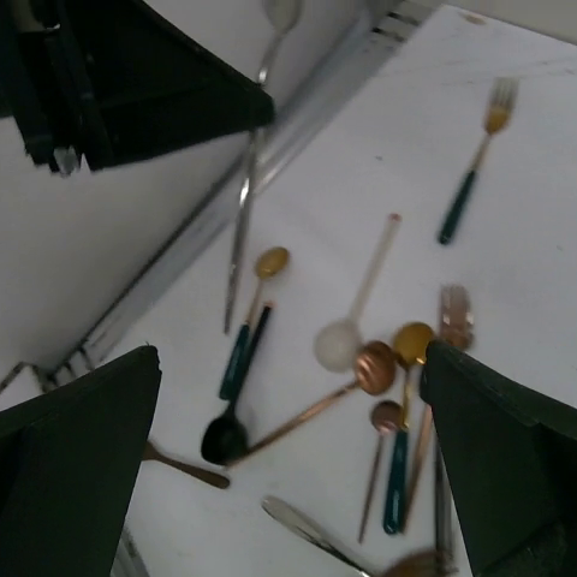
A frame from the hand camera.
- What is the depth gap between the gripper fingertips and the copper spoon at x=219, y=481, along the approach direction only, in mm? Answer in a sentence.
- Moving straight along its axis, the tool tip reaches the level of the copper spoon at x=219, y=481 after 77 millimetres.
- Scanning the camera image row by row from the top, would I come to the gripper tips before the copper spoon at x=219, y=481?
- Yes.
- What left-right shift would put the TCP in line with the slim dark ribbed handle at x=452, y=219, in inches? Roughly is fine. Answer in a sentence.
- The TCP must translate sideways to align with the slim dark ribbed handle at x=452, y=219, by 6 inches right.
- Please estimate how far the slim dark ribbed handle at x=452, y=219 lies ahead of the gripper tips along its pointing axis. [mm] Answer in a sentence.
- Only counting the approach direction, the slim dark ribbed handle at x=452, y=219 is forward of the fingertip plane by 274 millimetres.
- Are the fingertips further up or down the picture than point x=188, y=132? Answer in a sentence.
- The fingertips are further down in the picture.
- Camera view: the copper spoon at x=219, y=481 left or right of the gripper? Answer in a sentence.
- To grasp the copper spoon at x=219, y=481, the jaws have to slide left.
